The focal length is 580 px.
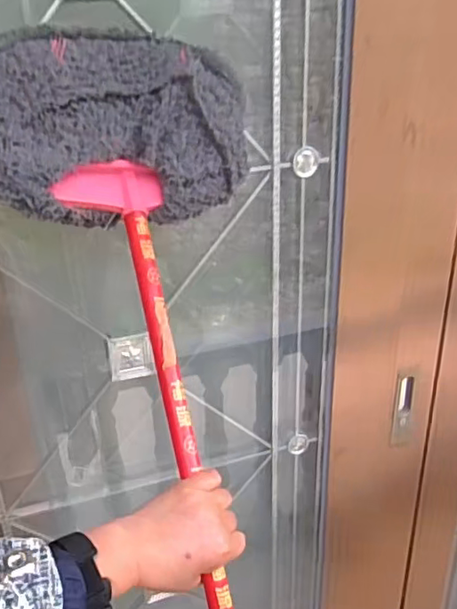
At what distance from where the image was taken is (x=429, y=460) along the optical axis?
1170 mm

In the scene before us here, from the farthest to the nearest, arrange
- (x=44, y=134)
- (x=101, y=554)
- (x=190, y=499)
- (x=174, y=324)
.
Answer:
(x=174, y=324), (x=44, y=134), (x=190, y=499), (x=101, y=554)

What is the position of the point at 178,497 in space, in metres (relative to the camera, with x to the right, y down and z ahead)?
(-0.046, 0.175, 0.495)

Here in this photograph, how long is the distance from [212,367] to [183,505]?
1643mm

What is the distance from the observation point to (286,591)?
1016 millimetres

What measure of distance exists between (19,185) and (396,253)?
2.234 ft

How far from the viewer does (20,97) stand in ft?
1.853

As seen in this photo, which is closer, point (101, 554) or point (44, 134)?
point (101, 554)

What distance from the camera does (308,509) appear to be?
3.163 feet

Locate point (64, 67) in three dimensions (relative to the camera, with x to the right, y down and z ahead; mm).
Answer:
(-157, -213, 584)

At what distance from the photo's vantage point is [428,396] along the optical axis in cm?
111.4

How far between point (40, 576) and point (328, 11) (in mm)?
675

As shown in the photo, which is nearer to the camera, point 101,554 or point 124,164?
point 101,554

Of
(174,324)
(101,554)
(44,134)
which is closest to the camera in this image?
(101,554)

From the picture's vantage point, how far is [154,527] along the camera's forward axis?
46.7 centimetres

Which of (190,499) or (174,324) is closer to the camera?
(190,499)

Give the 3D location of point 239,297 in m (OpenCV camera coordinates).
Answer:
(0.012, 0.000, 0.880)

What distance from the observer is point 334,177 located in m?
0.799

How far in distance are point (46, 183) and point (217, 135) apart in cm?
19.1

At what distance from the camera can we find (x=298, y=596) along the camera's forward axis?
3.412ft

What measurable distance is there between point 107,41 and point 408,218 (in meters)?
0.594

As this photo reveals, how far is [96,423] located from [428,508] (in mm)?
783

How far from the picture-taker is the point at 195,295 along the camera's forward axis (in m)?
0.862
